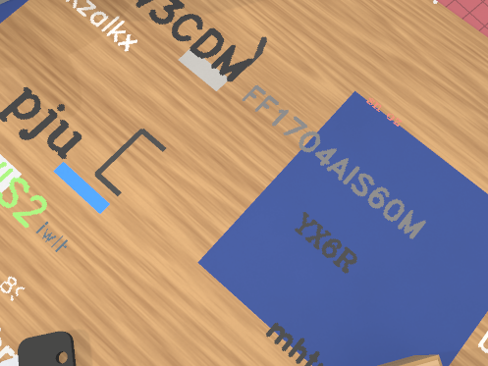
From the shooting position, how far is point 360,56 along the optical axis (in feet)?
0.79

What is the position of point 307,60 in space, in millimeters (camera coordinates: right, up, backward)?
(27, 52, -240)

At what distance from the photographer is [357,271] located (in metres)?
0.21

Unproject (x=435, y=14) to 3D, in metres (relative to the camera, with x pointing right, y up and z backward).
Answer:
(0.085, 0.075, -0.247)

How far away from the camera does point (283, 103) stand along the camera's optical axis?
0.23 m

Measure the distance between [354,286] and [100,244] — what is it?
9.6 centimetres

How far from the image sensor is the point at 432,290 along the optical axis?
0.21 m

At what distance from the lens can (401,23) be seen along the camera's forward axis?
0.25 metres

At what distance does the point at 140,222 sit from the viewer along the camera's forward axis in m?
0.22

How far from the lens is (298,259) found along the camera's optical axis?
0.707 ft

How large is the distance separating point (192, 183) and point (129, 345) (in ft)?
0.21

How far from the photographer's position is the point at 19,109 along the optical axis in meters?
0.23

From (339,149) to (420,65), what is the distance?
5.4cm

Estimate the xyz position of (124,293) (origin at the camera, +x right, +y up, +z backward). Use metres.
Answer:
(-0.044, -0.040, -0.212)

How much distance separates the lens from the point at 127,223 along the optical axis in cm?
21.9
